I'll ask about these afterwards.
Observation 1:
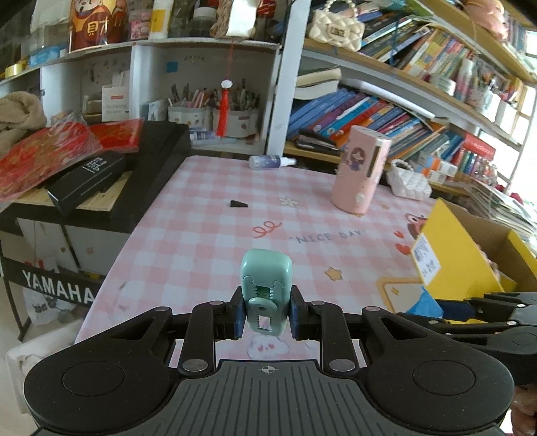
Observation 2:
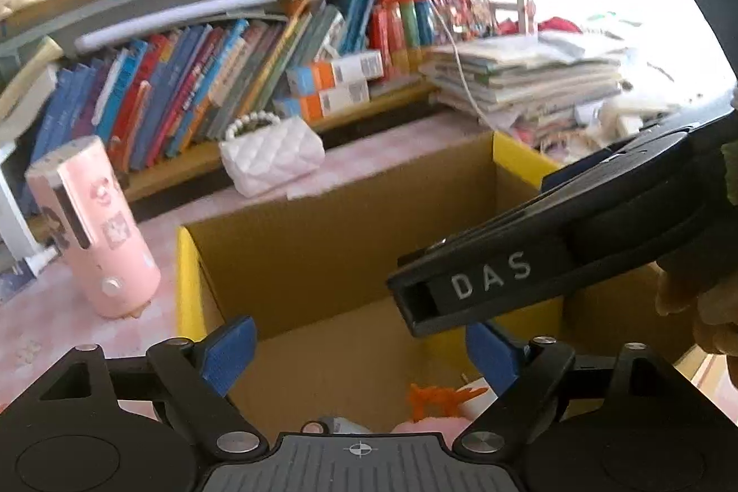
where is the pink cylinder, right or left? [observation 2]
Left
